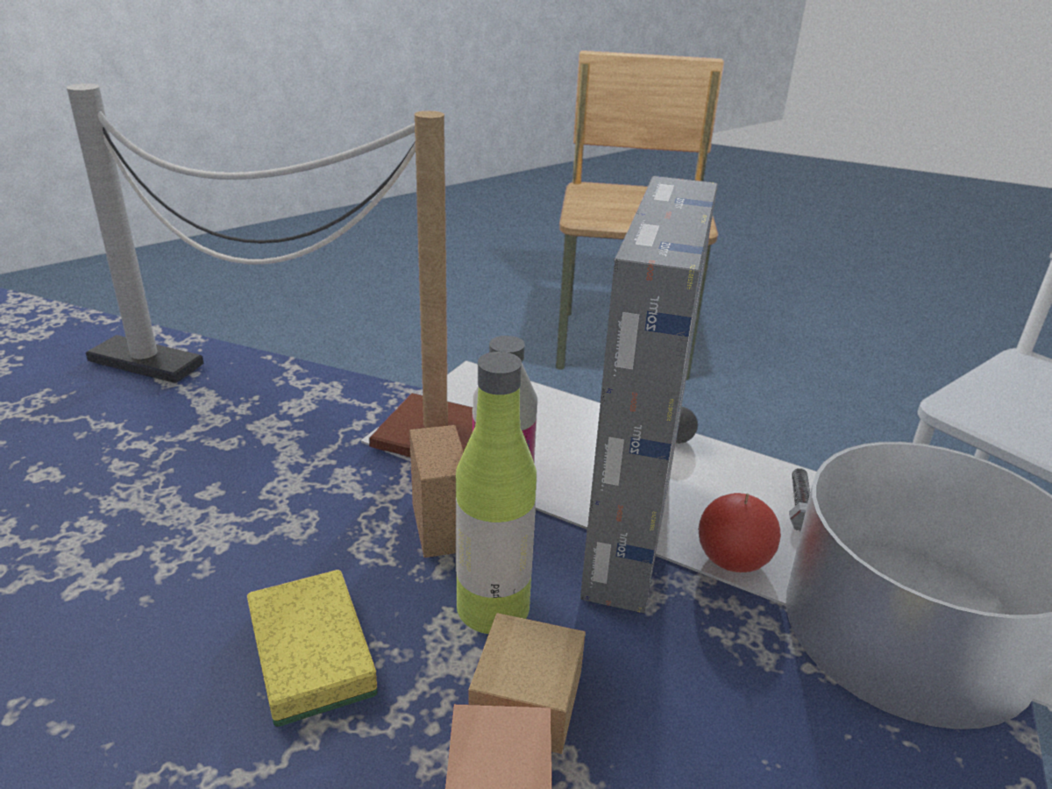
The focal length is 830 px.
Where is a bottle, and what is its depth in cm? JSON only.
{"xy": [495, 501], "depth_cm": 58.9}
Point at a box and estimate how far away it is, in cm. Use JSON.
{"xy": [435, 486], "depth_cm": 69.2}
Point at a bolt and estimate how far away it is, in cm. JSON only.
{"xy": [799, 497], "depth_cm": 79.1}
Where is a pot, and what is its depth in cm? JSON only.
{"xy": [937, 552], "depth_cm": 73.9}
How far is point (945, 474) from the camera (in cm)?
70.6
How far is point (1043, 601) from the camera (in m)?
0.653
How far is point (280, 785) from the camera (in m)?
0.542
